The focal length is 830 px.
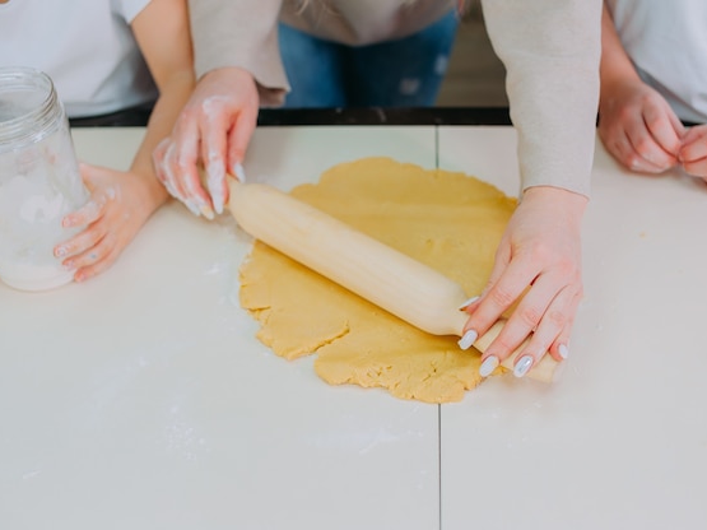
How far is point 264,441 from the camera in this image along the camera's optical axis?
2.66 ft

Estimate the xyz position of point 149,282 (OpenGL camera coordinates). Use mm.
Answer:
(-245, -21, -1000)

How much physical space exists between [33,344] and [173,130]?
0.33 meters

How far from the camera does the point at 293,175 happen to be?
3.75 ft

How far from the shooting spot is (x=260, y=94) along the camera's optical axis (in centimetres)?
123

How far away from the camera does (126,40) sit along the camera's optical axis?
4.06ft

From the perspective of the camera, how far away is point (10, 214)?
3.02ft

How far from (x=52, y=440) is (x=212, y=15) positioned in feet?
1.96

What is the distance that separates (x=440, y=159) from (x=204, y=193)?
33 cm

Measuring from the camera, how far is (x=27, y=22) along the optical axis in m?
1.15

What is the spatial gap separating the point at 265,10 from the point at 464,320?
21.7 inches

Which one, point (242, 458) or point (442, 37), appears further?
point (442, 37)

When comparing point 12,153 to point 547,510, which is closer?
point 547,510

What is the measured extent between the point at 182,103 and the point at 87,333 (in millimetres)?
388

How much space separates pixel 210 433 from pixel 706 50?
803mm

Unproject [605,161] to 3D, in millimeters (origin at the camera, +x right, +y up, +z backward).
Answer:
(348, 143, -1135)

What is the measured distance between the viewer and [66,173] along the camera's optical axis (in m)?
0.95

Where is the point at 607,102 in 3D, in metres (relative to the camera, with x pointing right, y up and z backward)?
(0.36, 0.23, -1.16)

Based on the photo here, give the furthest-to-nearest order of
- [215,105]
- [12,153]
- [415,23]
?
[415,23] → [215,105] → [12,153]

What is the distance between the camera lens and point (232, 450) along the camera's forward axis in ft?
2.64

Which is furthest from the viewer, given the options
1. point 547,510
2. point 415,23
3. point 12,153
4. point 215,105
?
point 415,23

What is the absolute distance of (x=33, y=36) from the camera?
1166 millimetres

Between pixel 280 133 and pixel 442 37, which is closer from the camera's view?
pixel 280 133
